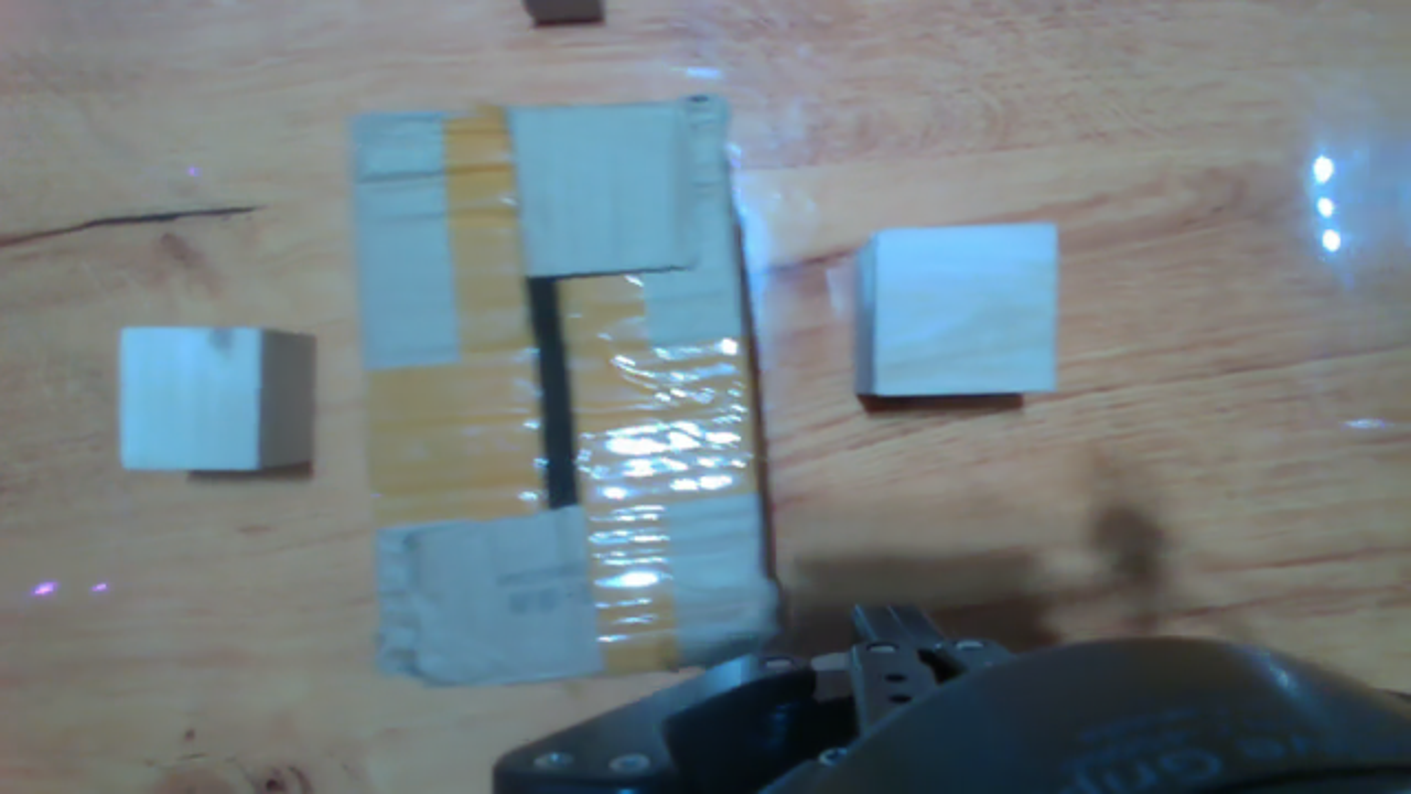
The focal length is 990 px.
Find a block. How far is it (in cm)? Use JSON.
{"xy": [955, 314], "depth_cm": 33.7}
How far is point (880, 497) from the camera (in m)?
0.398
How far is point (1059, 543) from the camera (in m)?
0.397
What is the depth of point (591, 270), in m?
0.285
